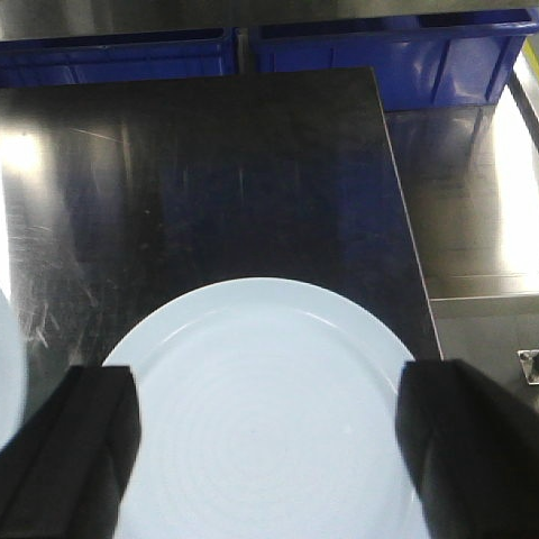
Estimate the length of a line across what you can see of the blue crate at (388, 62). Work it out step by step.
Physical size ≈ 46.0 cm
Edges: (260, 71), (517, 55)
Apparent size = √((517 − 260)² + (71 − 55)²) = 257 px
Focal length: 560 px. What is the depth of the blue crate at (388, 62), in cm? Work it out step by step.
Distance = focal length × physical size / apparent size = 560 × 46.0 / 257 = 100.2 cm
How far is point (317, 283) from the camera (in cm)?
34.8
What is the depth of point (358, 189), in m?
0.393
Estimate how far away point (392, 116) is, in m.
1.074
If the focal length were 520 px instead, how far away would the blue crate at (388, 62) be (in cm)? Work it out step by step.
Distance = focal length × physical size / apparent size = 520 × 46.0 / 257 = 93.1 cm
